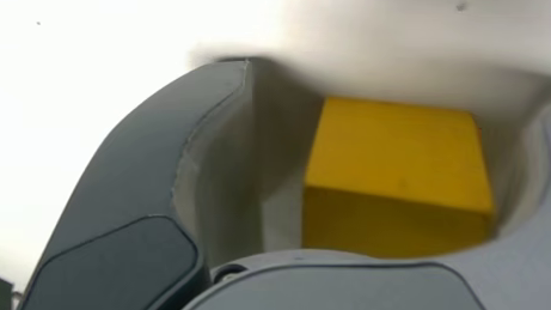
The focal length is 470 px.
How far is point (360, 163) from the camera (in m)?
0.112
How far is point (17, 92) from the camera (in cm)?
16.9
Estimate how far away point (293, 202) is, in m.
0.161
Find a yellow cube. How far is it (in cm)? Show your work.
Location: (397, 181)
Edges: (307, 172), (489, 190)
Apparent span = √((489 − 307)² + (190 − 172)²) = 183 px
True span ≈ 4.0 cm
Distance = focal length × true span ÷ apparent span = 470 × 4.0 ÷ 183 = 10.3 cm
